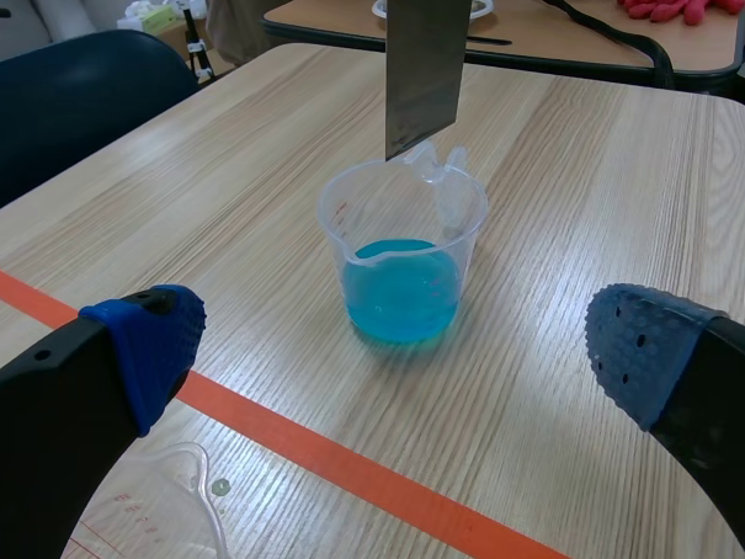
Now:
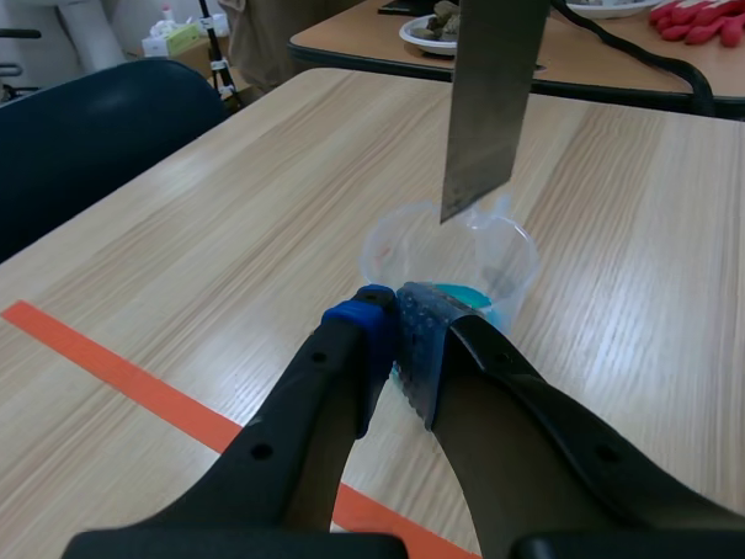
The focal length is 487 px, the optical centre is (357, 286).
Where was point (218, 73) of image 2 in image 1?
[195, 55]
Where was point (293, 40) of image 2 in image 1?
[267, 16]
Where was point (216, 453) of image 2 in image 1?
[177, 401]
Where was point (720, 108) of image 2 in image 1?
[681, 82]
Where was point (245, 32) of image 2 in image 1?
[222, 7]
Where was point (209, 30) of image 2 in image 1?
[186, 11]
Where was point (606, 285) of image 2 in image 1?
[561, 242]
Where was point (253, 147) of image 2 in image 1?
[223, 118]
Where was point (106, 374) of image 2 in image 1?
hidden
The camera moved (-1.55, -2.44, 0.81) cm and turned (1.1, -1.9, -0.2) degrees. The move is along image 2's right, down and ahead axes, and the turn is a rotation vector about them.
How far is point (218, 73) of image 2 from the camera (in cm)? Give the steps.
Same point in image 1: (195, 55)
Lens distortion: small
Without the rotation = (195, 55) rotated by (-1.1, 1.9, 0.2) degrees = (215, 68)
Disparity in y = 68 - 73 = -5 px, too small to triangulate
Depth: about 184.5 cm
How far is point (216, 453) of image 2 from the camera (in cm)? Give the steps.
Same point in image 1: (177, 401)
Lens distortion: small
Without the rotation = (177, 401) rotated by (-1.1, 1.9, 0.2) degrees = (194, 409)
Disparity in y = 409 - 453 = -44 px
Pixels from centre = 409 - 286 = 123 px
Depth = (focal length * move down - pixels from centre * move ahead) / disparity = (487 * (-2.44) - 123 * 0.81) / (-44) = (-1188.28 - 99.63) / (-44) = -1287.91 / (-44) = 29.3 cm
